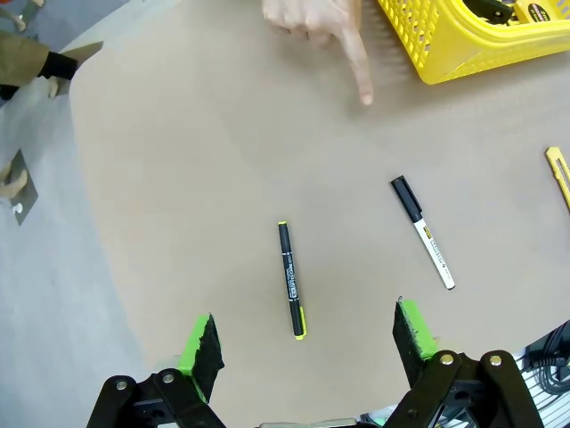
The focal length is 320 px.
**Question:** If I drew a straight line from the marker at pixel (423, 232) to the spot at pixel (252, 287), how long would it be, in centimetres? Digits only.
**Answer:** 20.3

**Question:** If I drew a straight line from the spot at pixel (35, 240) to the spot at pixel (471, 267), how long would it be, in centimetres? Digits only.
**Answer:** 204.6

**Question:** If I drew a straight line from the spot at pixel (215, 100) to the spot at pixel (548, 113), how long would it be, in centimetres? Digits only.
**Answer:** 42.5

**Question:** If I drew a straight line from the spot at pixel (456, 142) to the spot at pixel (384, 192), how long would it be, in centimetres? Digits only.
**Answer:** 10.5

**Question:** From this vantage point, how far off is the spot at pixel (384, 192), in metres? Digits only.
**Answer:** 0.339

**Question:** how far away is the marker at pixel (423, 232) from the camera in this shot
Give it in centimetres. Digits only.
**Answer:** 33.0

